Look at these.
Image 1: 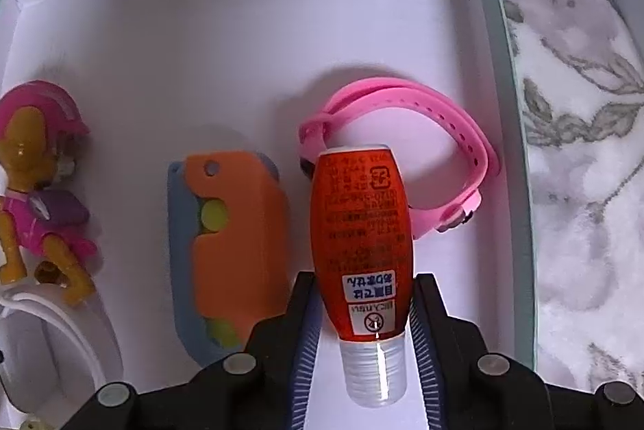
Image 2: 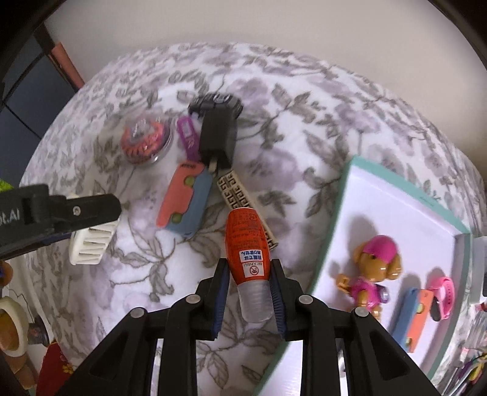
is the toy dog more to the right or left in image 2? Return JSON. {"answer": "right"}
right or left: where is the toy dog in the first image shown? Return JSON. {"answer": "left"}
